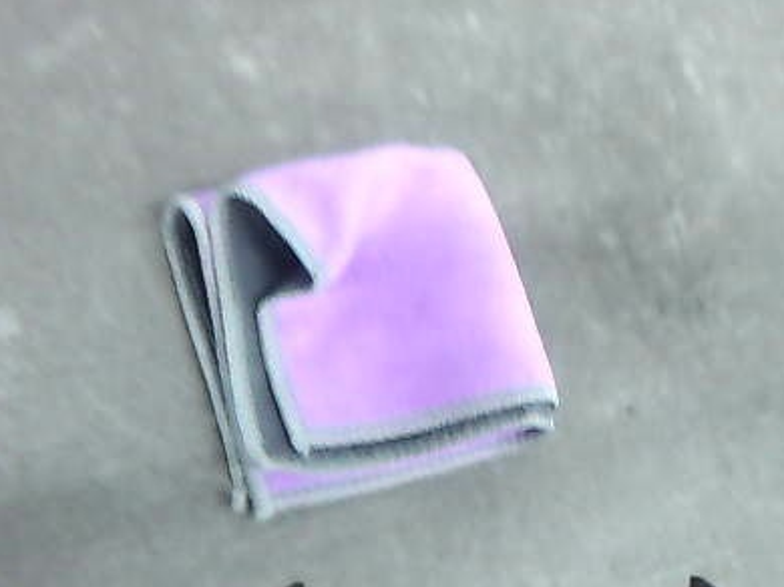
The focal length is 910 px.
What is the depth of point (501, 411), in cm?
35.8
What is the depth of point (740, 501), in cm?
40.5
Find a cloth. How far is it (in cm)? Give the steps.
Location: (360, 322)
Opposite edges: (318, 157), (404, 482)
Size in pixels = √((404 - 318)² + (482 - 157)²) = 336 px
Real size ≈ 12.7 cm
Distance = focal length × real size / size in pixels = 910 × 12.7 / 336 = 34.4 cm
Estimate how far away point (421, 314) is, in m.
0.351
